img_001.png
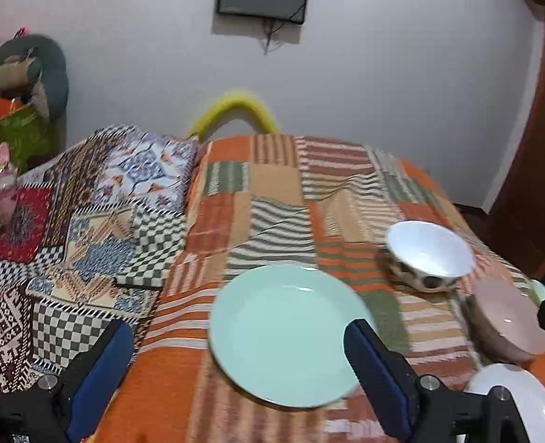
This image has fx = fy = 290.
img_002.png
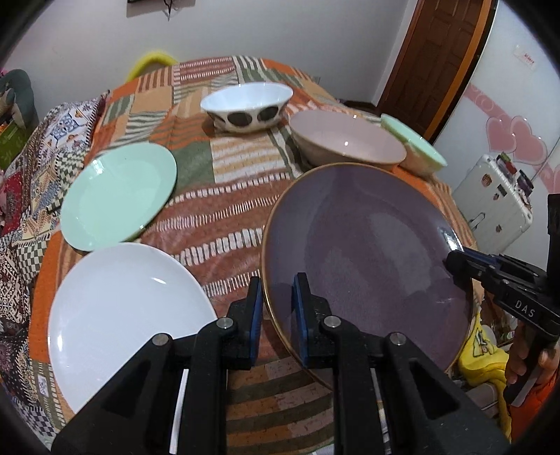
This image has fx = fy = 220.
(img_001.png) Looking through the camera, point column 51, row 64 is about 904 mm away.
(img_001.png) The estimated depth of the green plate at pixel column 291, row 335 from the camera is 296 mm.
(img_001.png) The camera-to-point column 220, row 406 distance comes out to 218 mm.
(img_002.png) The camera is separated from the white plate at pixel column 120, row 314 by 140 mm.
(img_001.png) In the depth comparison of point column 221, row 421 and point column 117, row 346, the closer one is point column 117, row 346.
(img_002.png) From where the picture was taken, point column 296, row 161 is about 260 mm away.
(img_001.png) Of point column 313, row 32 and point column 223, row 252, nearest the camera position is point column 223, row 252.
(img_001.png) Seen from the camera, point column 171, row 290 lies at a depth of 376 mm.
